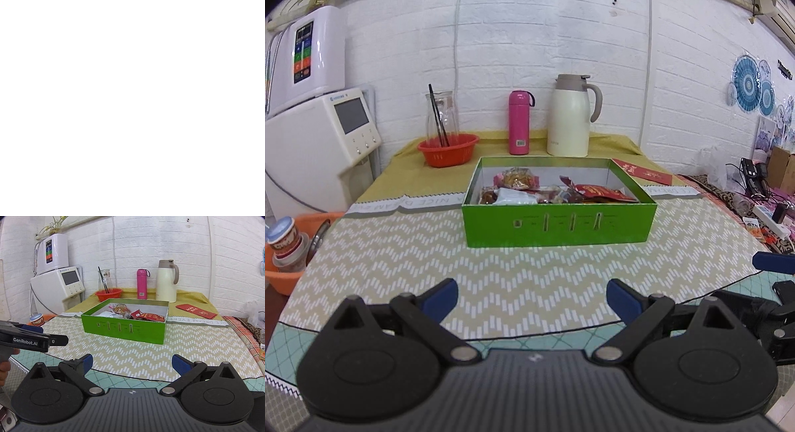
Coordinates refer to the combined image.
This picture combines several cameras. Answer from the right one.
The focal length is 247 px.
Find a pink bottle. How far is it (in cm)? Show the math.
Pixel: (518, 123)
Opposite edges: (508, 122), (530, 123)
Size in pixels = sqrt((530 - 508)^2 + (123 - 122)^2) = 22 px
True size ≈ 6.4 cm
Distance from the camera = focal length * true size / size in pixels = 247 * 6.4 / 22 = 71.9 cm
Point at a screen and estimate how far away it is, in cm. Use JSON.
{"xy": [351, 115], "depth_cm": 51.2}
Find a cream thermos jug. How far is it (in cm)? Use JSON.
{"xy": [571, 115], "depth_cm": 67.0}
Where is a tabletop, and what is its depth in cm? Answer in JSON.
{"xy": [497, 266], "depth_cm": 31.6}
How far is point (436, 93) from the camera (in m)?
0.546
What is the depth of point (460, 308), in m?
0.253
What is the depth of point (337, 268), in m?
0.277
